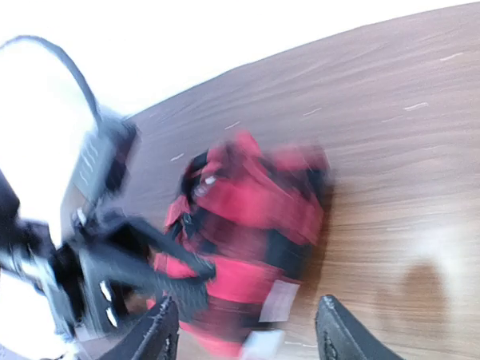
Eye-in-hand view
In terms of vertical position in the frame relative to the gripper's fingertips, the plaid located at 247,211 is further up.
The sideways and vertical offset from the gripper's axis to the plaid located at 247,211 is 0.002 metres to the right and 0.052 metres down.
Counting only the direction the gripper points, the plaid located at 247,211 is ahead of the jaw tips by 0.151 metres.
